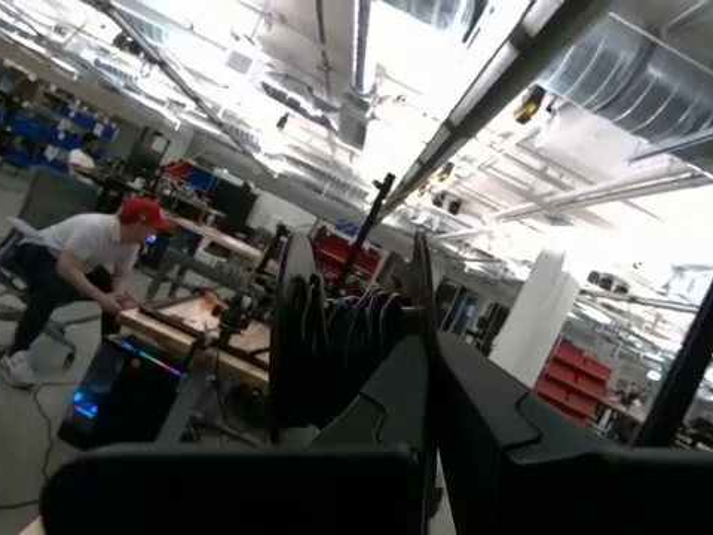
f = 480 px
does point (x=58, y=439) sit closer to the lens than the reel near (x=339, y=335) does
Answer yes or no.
no
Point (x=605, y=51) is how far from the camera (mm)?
about 2279 mm
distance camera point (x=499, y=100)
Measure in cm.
about 225.8 cm
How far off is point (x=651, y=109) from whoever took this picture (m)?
about 2.370 m
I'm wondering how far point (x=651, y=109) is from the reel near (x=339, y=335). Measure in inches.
about 111.8 in
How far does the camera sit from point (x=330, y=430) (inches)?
about 2.5 in
